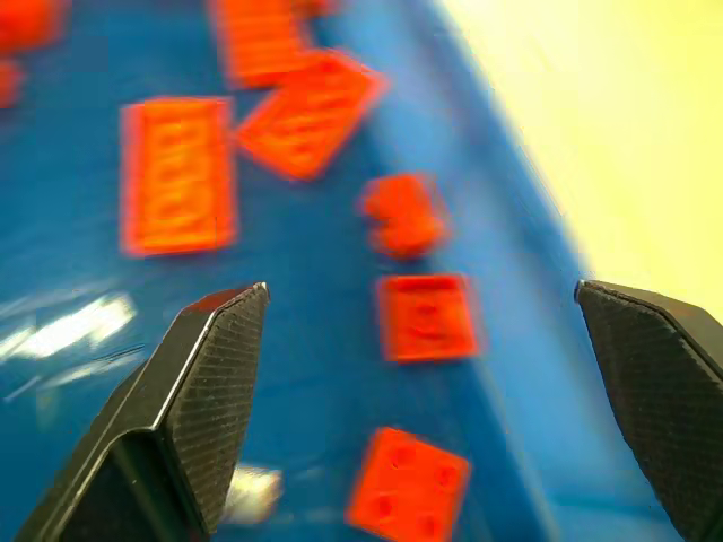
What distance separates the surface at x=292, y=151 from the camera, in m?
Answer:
approx. 0.183 meters
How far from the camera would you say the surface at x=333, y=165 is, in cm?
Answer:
approx. 19.0 centimeters
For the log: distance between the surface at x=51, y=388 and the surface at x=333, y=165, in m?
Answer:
approx. 0.131 meters
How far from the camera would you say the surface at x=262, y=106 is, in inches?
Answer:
approx. 7.6 inches
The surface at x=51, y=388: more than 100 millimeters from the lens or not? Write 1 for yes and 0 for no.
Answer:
1
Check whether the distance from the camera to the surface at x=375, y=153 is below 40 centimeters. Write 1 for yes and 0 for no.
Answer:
1
